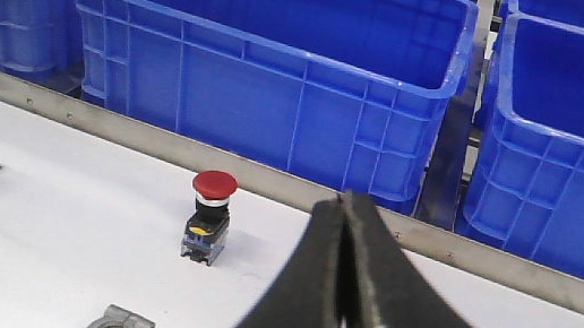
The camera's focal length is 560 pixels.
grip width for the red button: 3.8 centimetres
